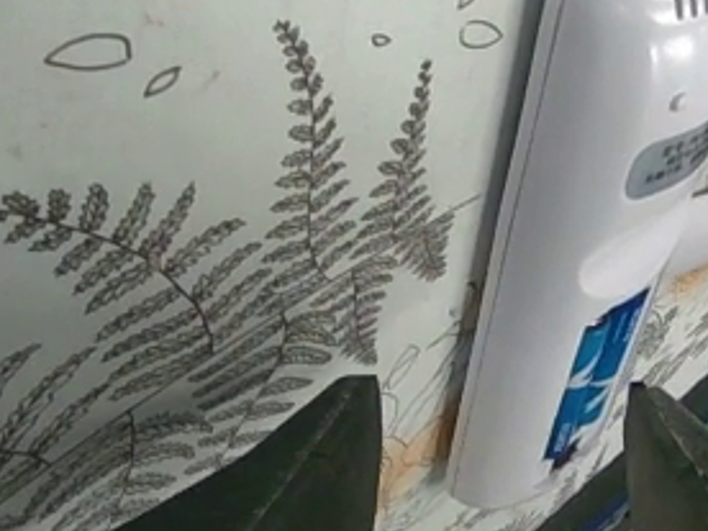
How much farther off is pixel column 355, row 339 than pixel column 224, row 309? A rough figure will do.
0.03m

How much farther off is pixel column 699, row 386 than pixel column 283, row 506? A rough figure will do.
0.31m

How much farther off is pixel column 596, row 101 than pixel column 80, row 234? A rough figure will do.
0.03m

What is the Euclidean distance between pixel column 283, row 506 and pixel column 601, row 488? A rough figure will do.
0.31m

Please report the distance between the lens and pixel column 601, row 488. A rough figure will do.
0.38m

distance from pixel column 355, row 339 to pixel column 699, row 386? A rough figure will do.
0.28m

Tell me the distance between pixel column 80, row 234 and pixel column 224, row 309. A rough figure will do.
0.03m

